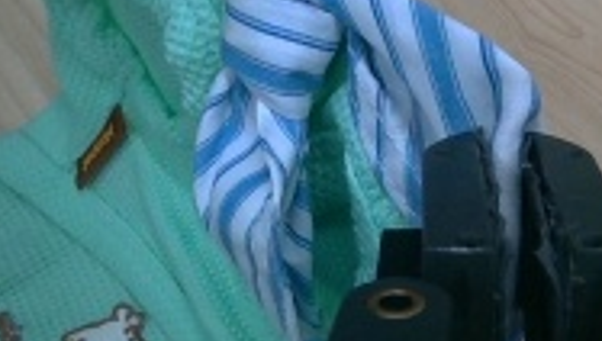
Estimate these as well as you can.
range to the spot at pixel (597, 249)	6.7 cm
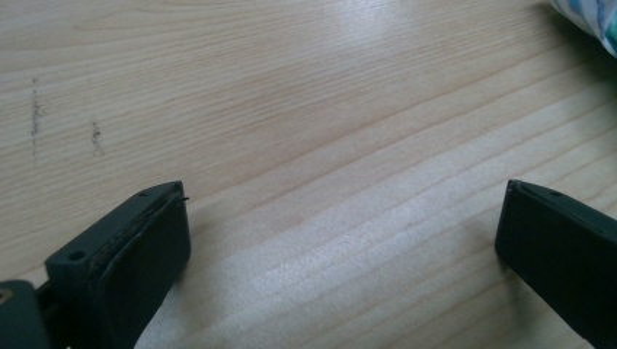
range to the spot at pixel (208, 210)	10.4 cm
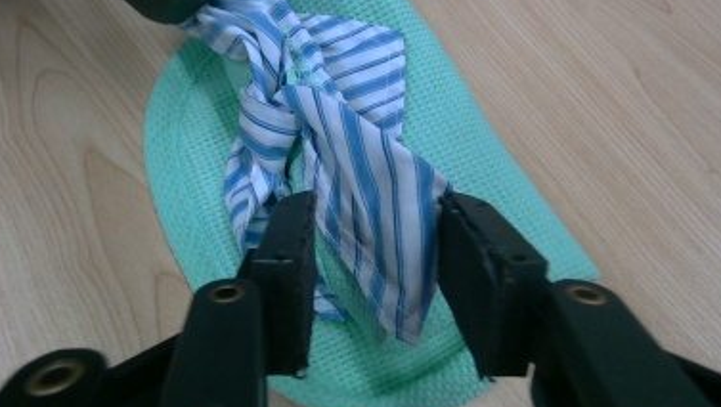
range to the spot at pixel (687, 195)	18.0 cm
